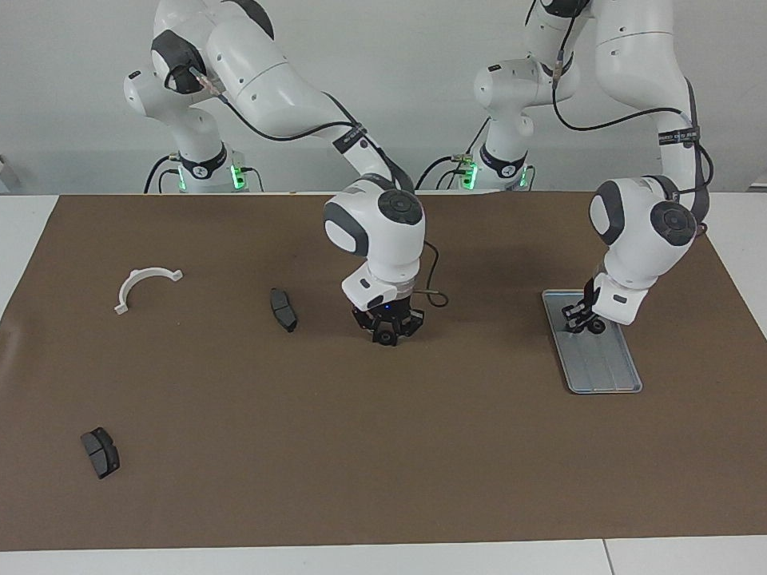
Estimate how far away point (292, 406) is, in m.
0.910
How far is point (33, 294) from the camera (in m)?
1.043
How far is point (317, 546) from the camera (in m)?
0.777
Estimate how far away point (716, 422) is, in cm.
91.1
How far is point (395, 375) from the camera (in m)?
0.950
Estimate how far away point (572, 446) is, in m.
0.876
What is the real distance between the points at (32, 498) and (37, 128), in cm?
146.9
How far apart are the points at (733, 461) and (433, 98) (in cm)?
138.4
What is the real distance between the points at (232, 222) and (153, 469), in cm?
58.2
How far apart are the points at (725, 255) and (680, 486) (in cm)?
60.2
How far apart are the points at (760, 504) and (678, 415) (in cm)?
17.5
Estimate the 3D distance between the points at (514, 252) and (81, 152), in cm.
165.5
